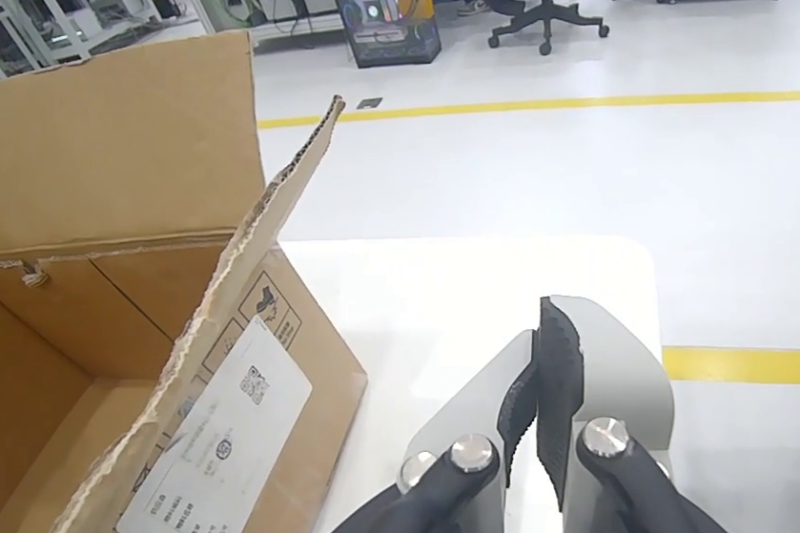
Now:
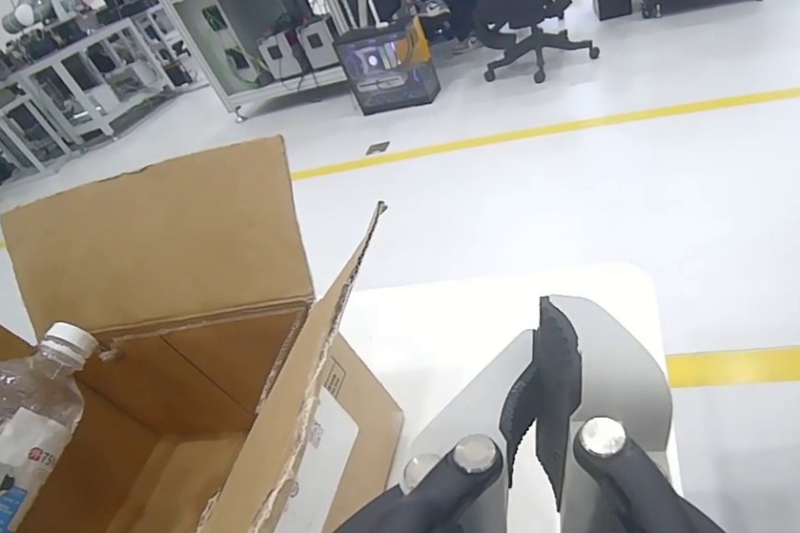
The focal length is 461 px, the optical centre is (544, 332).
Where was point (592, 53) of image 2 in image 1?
[602, 32]
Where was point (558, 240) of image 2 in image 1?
[548, 218]
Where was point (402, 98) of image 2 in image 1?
[400, 54]
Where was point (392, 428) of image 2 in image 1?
[352, 391]
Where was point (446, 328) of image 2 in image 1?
[423, 288]
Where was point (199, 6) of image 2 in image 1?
out of view
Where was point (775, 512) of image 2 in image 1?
[743, 513]
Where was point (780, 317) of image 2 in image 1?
[766, 319]
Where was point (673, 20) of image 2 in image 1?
[687, 8]
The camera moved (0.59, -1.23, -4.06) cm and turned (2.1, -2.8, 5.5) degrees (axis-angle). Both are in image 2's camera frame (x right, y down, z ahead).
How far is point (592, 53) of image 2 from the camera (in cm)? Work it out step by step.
Same point in image 1: (602, 32)
Lens distortion: too large to triangulate
Depth ≈ 255.7 cm
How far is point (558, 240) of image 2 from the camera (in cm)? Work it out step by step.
Same point in image 1: (548, 218)
Lens distortion: small
Without the rotation = (548, 218) rotated by (-2.1, 2.8, -5.5) degrees = (560, 235)
Disparity in y = 235 - 240 = -5 px, too small to triangulate
Depth ≈ 158.1 cm
